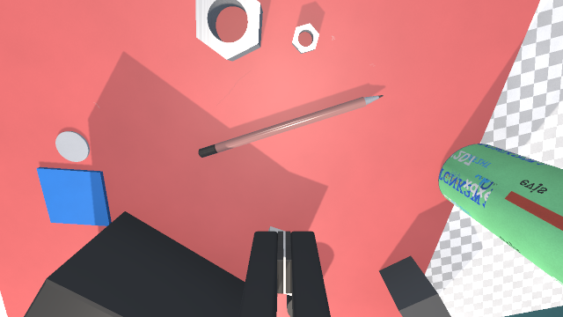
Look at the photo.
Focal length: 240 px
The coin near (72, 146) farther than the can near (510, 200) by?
56 millimetres

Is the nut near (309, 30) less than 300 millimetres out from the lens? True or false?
true

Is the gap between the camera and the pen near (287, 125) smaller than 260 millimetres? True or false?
true

